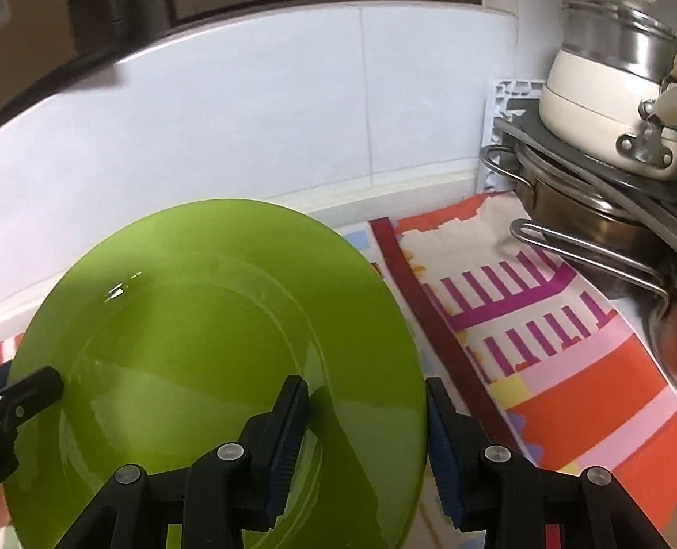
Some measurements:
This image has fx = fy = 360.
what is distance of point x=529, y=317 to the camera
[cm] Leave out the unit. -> 27.1
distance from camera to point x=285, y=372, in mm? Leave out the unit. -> 129
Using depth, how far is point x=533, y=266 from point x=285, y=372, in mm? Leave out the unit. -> 283
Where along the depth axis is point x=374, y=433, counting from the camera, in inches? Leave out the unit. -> 3.7
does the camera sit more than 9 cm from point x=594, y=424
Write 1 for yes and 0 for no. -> 1
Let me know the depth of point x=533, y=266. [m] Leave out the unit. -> 0.311
